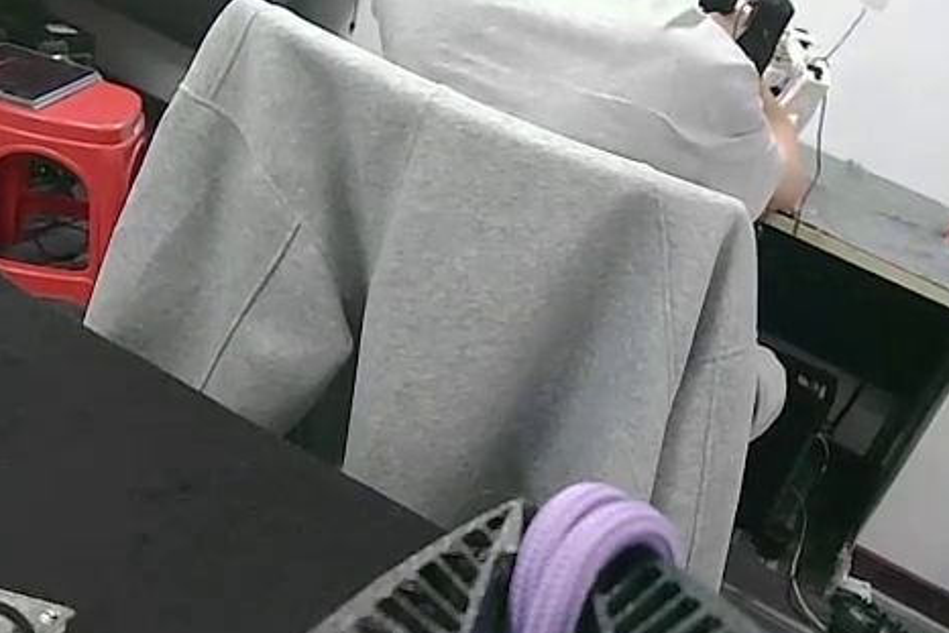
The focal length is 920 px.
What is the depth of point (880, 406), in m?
2.037
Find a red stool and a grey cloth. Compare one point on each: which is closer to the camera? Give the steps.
Red stool: pixel (92, 131), depth ≈ 160.1 cm
Grey cloth: pixel (536, 300), depth ≈ 77.0 cm
Compare the depths: 77.0 < 160.1
Closer: grey cloth
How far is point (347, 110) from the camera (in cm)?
75.9
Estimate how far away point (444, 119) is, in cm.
73.7
